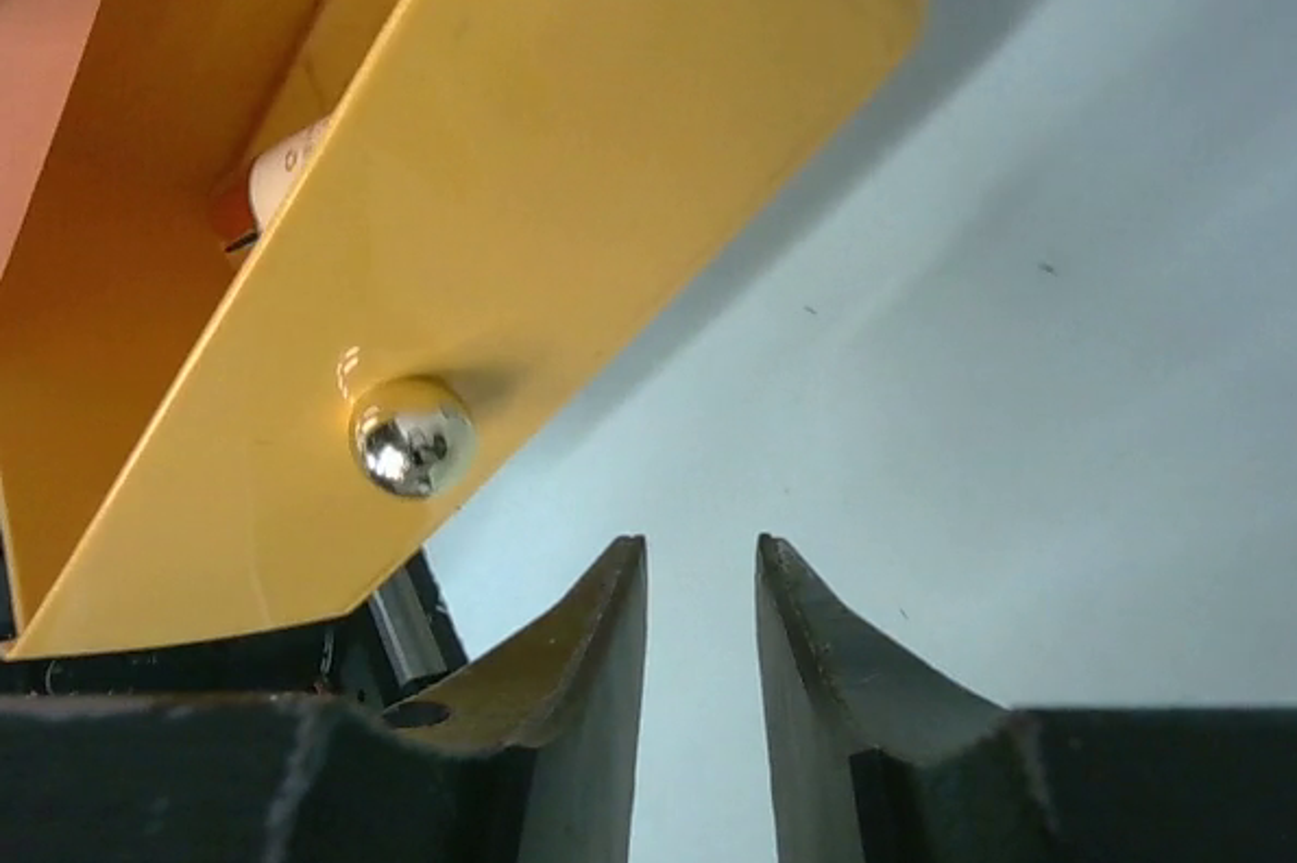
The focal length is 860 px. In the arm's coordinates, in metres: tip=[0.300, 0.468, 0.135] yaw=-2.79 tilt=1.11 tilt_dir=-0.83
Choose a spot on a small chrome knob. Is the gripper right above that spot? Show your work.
Small chrome knob: at (415, 434)
Where the gripper would land: (950, 544)
Offset right in the image ≈ -0.044 m
Offset up in the image ≈ 0.023 m
Image right, in the arm's axes = (cos(yaw), sin(yaw)) = (cos(-2.79), sin(-2.79)) = (-0.939, -0.344)
Image up, in the arm's axes = (-sin(yaw), cos(yaw)) = (0.344, -0.939)
Move = offset right × image right + offset up × image up = -0.044 × (-0.939, -0.344) + 0.023 × (0.344, -0.939) = (0.049, -0.006) m
Goal = tip + move = (0.300, 0.468) + (0.049, -0.006) = (0.349, 0.462) m
Distance to move = √(0.049² + (-0.006)²) = 0.049 m
Lined up (within 0.02 m)? 0.049 ≥ 0.02, so no
